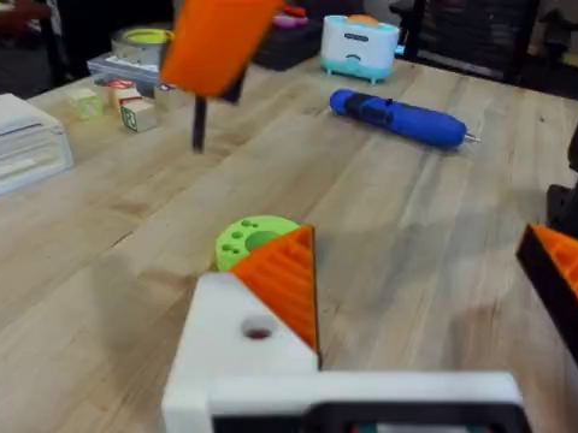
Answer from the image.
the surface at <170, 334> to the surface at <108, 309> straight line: 0.056 meters.
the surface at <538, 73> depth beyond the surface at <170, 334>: 1.146 meters.
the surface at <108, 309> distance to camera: 0.351 meters.
